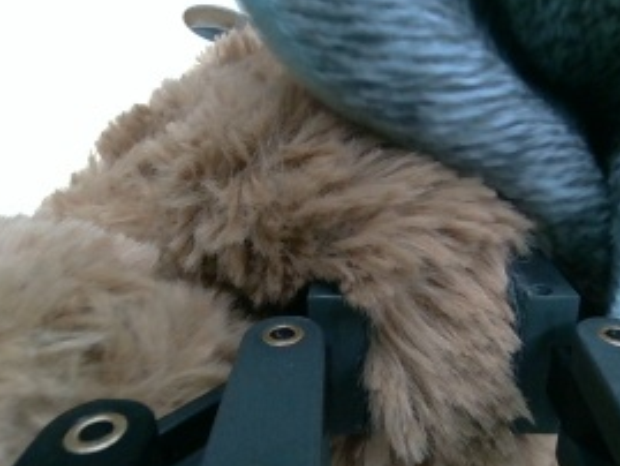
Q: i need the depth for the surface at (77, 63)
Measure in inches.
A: 11.4
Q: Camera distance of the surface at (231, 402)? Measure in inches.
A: 2.4
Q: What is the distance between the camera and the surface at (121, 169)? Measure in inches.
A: 4.1
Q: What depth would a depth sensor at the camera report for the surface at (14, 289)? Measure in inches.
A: 3.3
